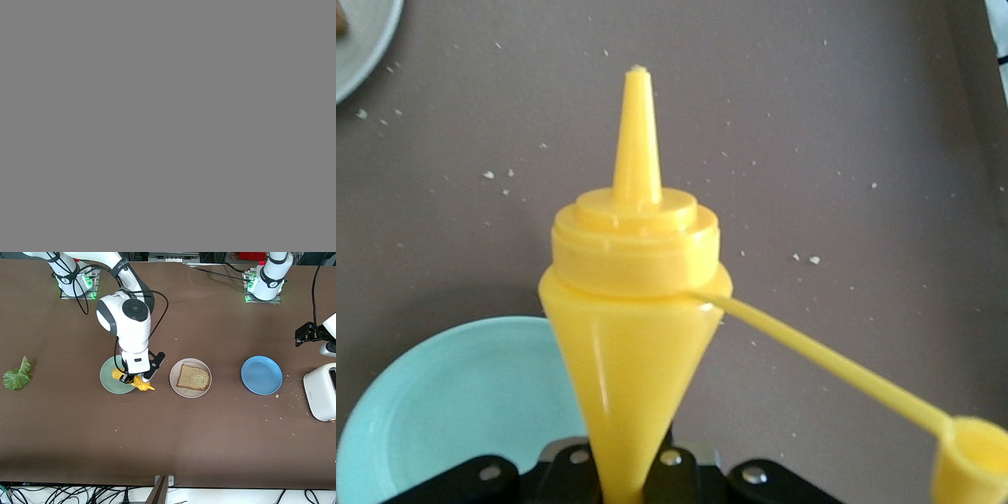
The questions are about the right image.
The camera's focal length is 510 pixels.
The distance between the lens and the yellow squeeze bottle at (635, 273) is 10.4 cm.
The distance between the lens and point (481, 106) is 30.9 cm.
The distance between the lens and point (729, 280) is 11.6 cm.
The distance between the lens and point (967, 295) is 46.4 cm.
